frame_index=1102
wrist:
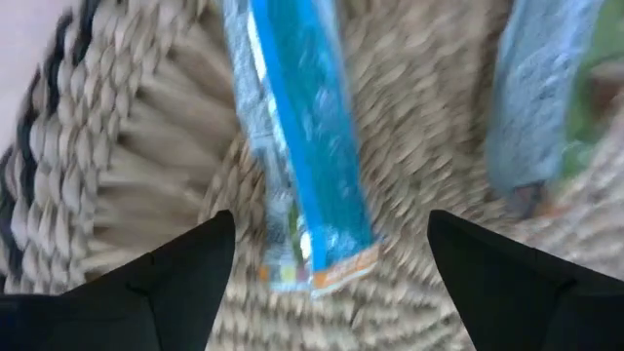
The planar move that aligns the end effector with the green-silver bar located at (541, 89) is 7.2 cm right and 4.5 cm up.
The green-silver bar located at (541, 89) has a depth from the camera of 11.2 cm.
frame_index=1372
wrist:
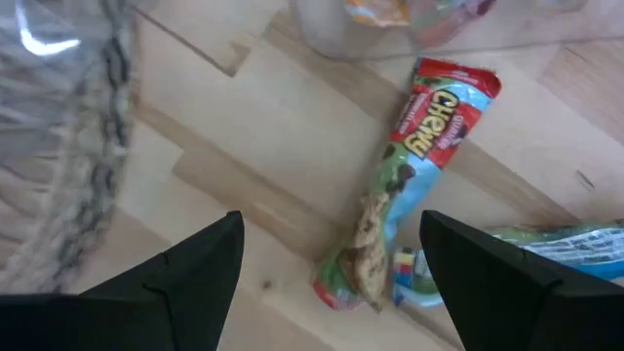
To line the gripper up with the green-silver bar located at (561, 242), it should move 10.4 cm right and 2.4 cm down.
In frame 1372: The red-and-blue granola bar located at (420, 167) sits 5.2 cm from the gripper's fingertips.
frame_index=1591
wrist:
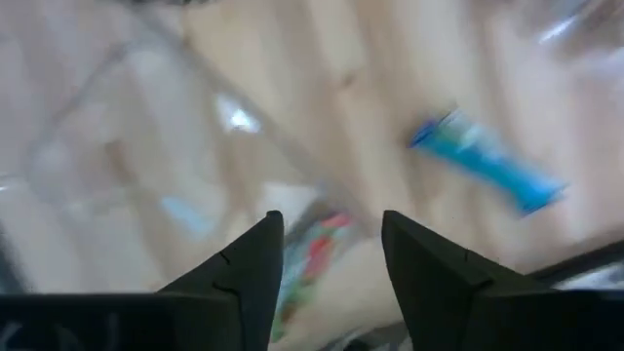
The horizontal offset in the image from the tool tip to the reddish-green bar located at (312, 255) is 0.9 cm left.
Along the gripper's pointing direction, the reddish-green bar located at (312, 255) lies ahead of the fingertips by 12.3 cm.
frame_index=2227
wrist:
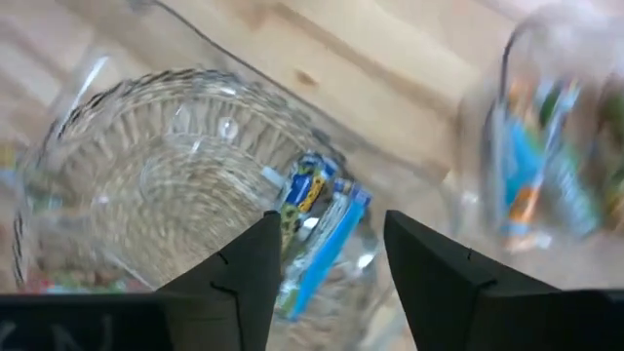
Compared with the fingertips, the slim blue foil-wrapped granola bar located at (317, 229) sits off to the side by 0.5 cm left.
